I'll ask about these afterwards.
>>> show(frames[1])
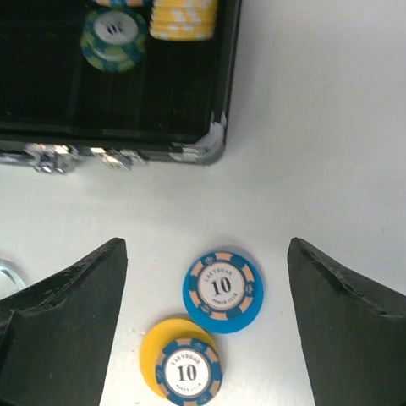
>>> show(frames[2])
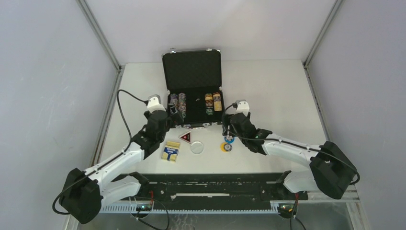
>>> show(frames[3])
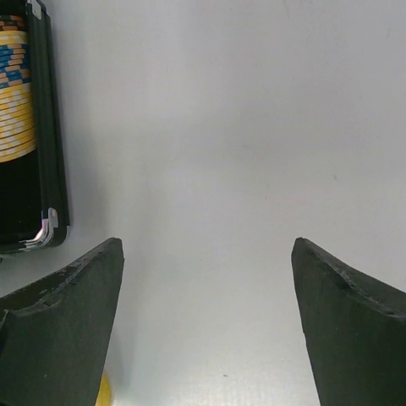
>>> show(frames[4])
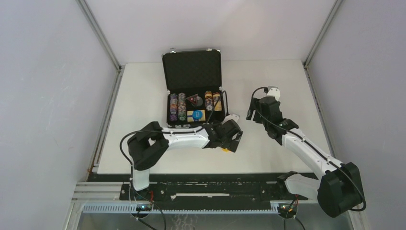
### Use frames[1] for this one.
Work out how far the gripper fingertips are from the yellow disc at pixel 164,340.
about 10.5 cm

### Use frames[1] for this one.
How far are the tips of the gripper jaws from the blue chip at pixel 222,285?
about 7.9 cm

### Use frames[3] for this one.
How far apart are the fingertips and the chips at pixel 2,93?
about 22.2 cm

